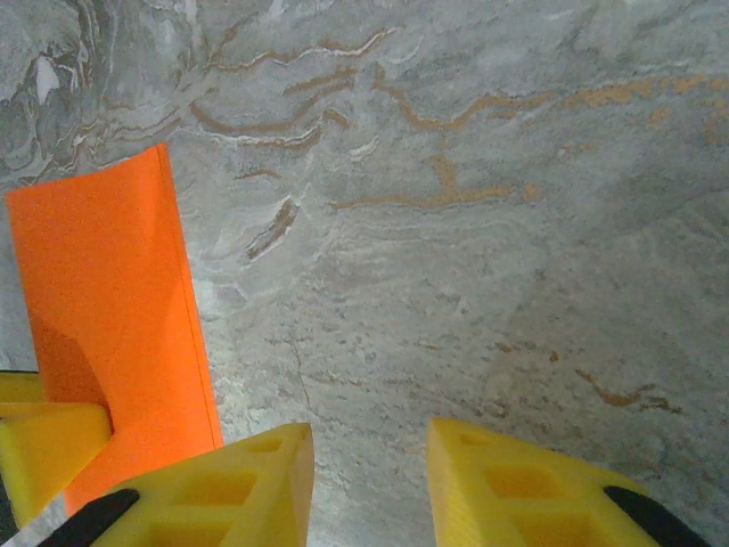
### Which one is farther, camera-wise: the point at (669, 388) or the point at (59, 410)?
the point at (59, 410)

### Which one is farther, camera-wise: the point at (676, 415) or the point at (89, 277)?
the point at (89, 277)

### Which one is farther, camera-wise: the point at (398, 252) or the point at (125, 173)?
the point at (125, 173)

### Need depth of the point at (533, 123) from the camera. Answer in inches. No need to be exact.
3 inches

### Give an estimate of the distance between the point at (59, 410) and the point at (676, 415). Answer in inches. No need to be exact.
7 inches

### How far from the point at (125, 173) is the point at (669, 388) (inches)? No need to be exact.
7 inches

